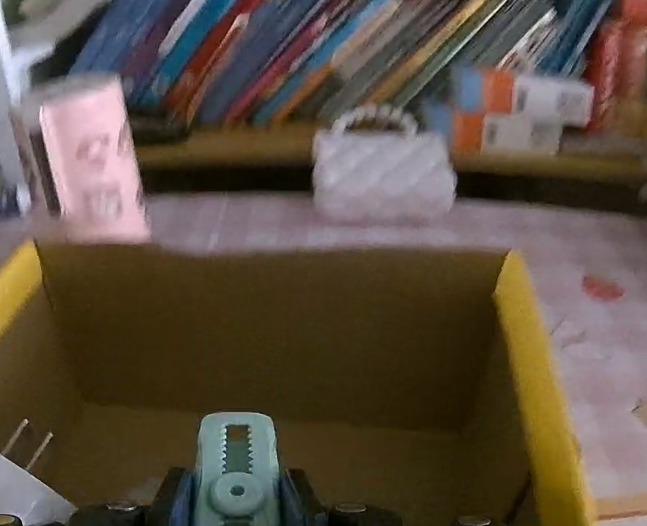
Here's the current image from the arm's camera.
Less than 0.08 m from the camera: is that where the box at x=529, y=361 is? Nope.
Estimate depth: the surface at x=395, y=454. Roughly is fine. The depth is 0.29 m.
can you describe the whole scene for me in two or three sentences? an open cardboard box with yellow edges sits on a pale pink checked surface, with a mint-green toothed gripper part poking in at the bottom. behind it are a pink cylindrical container and a small white quilted bag with a beaded handle. at the back, a shelf holds a row of leaning books and a couple of small white, orange and blue boxes.
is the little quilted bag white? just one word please yes
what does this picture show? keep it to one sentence it shows a gripper's view of an open cardboard box on a pink checked surface, with a small white bag, a pink container and a shelf of books behind it.
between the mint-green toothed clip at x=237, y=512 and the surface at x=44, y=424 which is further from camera The surface at x=44, y=424 is the more distant one.
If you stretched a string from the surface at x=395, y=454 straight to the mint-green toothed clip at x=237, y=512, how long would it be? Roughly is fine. Close to 0.20 m.
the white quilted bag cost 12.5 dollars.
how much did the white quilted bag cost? it cost 12.5 dollars.
